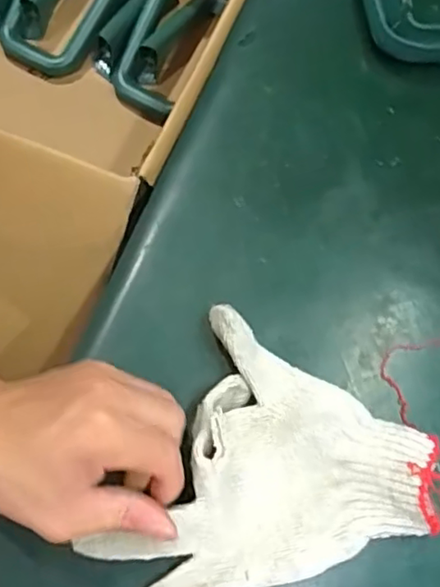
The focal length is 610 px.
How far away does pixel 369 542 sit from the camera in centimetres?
34.9

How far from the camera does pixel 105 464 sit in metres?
0.284

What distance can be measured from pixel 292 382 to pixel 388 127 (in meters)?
0.199

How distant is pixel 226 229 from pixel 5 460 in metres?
0.203

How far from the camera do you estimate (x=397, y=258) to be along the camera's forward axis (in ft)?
1.314

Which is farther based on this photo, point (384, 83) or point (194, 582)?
point (384, 83)

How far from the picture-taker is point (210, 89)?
0.440 m

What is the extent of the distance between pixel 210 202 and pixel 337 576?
240 mm

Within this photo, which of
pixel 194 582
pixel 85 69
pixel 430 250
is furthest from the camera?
pixel 85 69

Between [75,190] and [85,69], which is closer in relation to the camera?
[75,190]

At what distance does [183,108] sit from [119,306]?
15.4 centimetres

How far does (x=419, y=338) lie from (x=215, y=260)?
0.454ft

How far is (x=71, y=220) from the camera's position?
43.9cm

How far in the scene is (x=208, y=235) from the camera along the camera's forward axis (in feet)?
1.334

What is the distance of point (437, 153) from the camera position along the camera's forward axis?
0.429m

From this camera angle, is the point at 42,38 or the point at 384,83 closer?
the point at 384,83

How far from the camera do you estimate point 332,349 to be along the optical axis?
0.385 meters

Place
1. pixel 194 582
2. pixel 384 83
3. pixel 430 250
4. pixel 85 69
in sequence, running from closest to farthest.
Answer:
pixel 194 582, pixel 430 250, pixel 384 83, pixel 85 69

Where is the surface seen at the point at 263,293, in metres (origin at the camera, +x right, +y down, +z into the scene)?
(0.027, 0.000, 0.397)

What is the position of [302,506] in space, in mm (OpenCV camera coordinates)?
(45, 118, 342)

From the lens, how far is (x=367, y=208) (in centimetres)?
41.1

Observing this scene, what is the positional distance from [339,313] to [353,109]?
0.152 m

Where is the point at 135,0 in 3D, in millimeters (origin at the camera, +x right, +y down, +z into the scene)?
(-103, -354, 724)
